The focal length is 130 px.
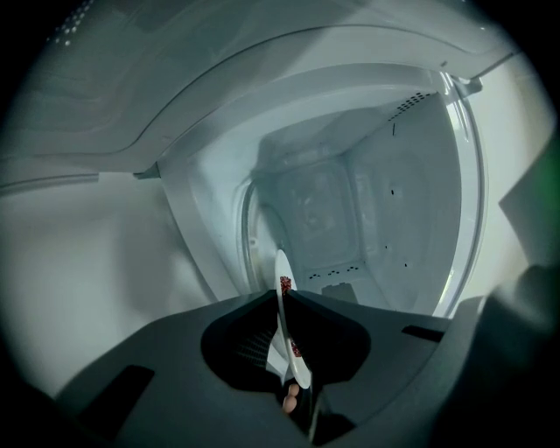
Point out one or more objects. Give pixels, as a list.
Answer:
- plate (281,279)

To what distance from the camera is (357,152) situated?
0.206 metres

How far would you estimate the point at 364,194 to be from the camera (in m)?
0.245

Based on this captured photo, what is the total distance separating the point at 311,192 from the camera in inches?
12.07

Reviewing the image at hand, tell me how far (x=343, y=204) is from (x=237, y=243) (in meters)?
0.276

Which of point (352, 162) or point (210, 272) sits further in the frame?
point (352, 162)

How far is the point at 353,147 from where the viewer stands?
0.207 metres

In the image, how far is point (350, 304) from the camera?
67mm

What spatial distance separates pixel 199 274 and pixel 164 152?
0.324 ft

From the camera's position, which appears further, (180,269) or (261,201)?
(261,201)

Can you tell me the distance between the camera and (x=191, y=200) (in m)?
0.080

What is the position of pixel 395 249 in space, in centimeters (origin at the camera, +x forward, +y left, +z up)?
(18.3, -20.0, -4.5)

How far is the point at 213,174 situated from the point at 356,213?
0.306 m

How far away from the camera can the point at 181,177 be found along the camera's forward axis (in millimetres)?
75

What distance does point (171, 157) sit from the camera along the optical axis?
0.065 meters

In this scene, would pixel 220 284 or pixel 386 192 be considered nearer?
pixel 220 284

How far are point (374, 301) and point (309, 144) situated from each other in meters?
0.320

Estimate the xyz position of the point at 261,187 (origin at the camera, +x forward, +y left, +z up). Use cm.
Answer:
(20.0, 2.8, 5.7)
